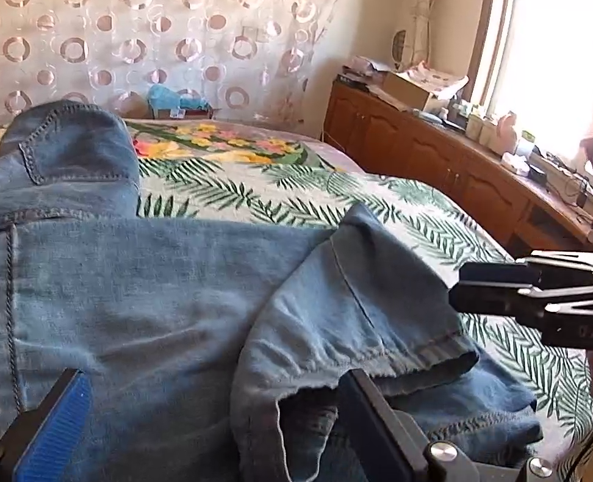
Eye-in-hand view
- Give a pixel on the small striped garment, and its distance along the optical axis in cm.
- I can't find the small striped garment in this picture.
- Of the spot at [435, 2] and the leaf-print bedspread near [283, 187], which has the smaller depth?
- the leaf-print bedspread near [283, 187]
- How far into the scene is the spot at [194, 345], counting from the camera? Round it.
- 18 centimetres
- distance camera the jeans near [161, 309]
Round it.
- 19 centimetres
